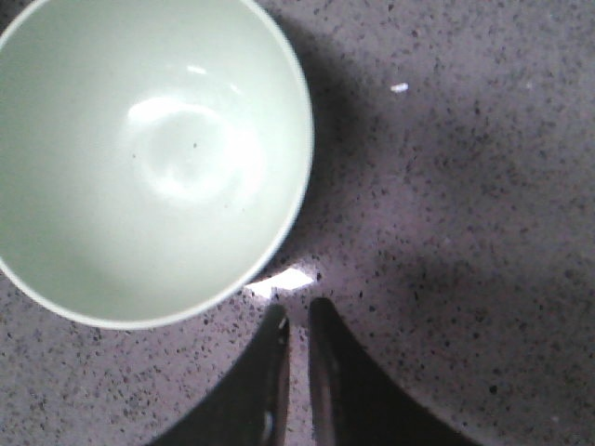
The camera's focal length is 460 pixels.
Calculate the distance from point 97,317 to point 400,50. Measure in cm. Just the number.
16.4

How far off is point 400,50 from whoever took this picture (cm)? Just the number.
20.3

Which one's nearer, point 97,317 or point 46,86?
point 97,317

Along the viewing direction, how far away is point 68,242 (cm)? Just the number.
19.0

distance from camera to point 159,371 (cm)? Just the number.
21.5

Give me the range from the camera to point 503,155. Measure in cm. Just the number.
19.4

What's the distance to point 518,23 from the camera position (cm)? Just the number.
19.6

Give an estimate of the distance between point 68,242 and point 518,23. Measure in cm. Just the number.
20.9

